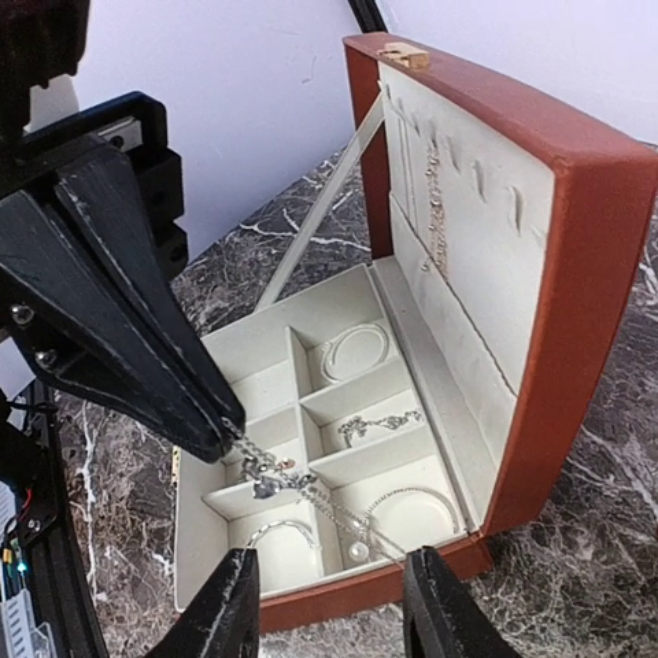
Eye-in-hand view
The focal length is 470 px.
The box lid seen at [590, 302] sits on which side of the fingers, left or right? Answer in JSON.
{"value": "right"}

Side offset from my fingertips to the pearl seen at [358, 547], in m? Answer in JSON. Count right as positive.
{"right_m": 0.016}

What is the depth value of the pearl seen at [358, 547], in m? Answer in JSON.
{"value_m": 0.263}

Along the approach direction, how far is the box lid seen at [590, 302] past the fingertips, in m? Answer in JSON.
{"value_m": 0.034}

